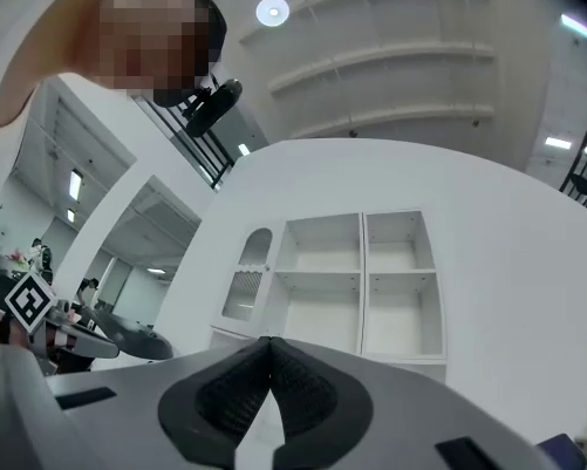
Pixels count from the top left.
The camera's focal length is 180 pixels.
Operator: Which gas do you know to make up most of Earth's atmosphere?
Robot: Nitrogen makes up most of Earth's atmosphere.
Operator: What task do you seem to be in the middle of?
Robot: Possibly reaching towards a white shelving unit
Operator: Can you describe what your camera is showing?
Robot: Past a grey and black gripper, a white unit with empty open compartments and an arched door stands against a white wall, with a person partly in view at the upper left and ceiling lights overhead.
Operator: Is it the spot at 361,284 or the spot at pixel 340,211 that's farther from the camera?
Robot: The spot at pixel 340,211.
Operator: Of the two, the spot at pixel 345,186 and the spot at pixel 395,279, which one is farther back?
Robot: The spot at pixel 345,186.
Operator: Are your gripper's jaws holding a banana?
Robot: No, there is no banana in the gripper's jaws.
